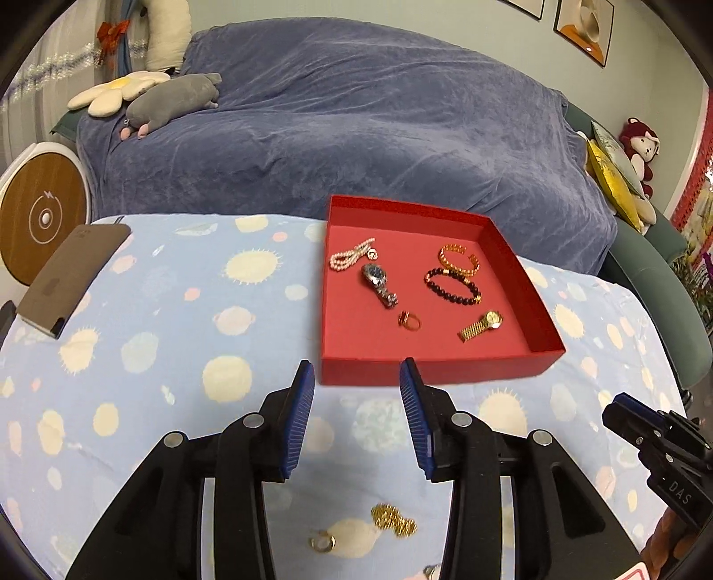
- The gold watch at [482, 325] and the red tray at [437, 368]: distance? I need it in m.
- From the gold watch at [482, 325] to the red tray at [437, 368] it is 0.113m.
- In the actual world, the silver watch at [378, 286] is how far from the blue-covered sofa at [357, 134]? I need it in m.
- The segment joining the silver watch at [378, 286] and the blue-covered sofa at [357, 134] has a length of 0.623m.
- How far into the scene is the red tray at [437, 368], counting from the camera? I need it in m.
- The red tray at [437, 368] appears at a camera distance of 0.209m.
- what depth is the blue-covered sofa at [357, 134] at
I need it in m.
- The range from the camera to the blue-covered sofa at [357, 134] is 0.706m.
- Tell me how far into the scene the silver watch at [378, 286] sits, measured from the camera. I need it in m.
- In this image, the depth of the silver watch at [378, 286] is roughly 0.297m.
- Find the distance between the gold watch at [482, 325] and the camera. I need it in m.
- The z-distance from the camera to the gold watch at [482, 325] is 0.288m.
